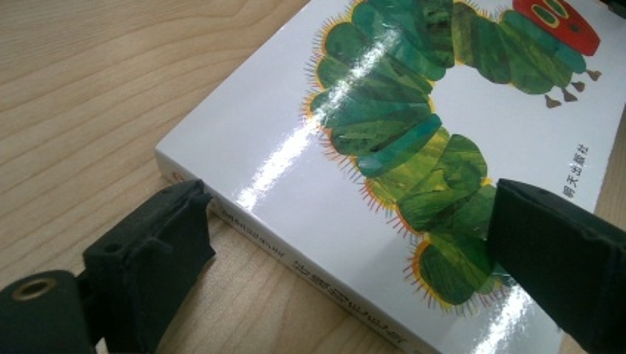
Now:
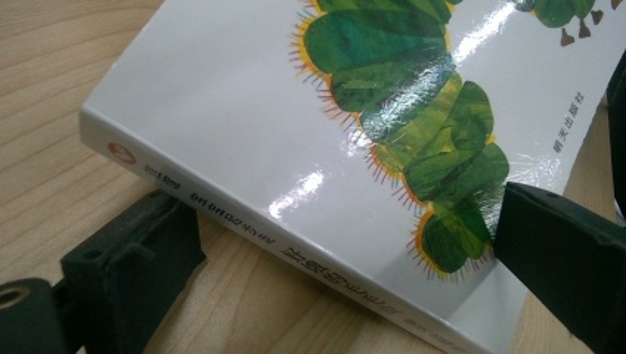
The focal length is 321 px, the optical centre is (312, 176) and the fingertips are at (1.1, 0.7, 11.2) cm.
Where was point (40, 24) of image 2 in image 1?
[110, 37]
